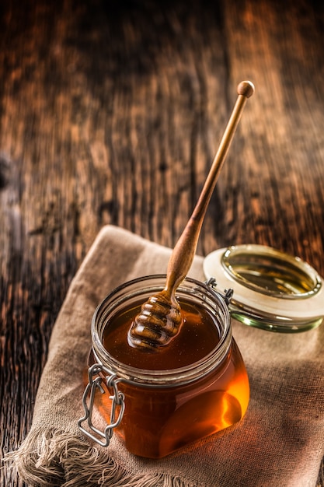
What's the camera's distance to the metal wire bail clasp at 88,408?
Roughly 59.1 cm.
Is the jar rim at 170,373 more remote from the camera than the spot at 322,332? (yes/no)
No.
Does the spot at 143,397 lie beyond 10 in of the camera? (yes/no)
Yes.
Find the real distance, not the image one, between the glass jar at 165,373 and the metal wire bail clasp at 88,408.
Roughly 7.5 cm.
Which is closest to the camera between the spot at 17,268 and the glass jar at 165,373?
The glass jar at 165,373.
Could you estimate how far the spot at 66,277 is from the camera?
Roughly 73.9 cm.
